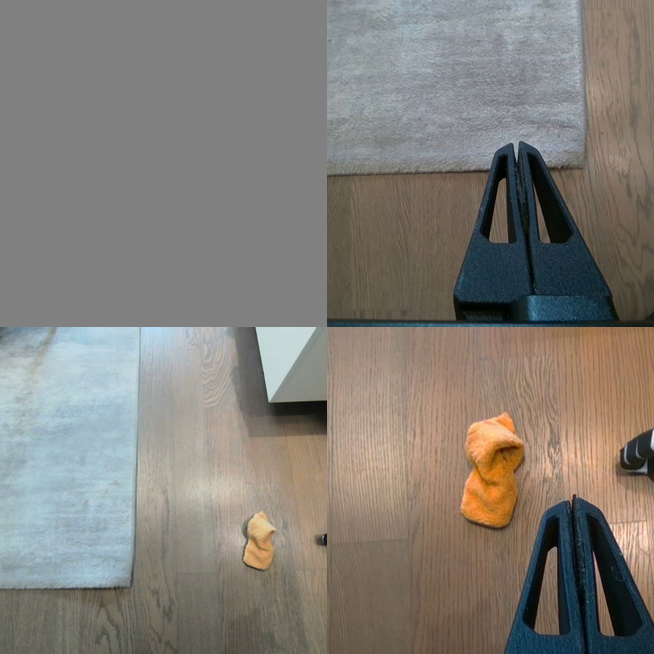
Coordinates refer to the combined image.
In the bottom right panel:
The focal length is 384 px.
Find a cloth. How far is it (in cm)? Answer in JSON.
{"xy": [491, 469], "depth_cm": 56.8}
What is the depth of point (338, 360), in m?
0.661
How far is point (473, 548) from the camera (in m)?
0.608
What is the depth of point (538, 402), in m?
0.637
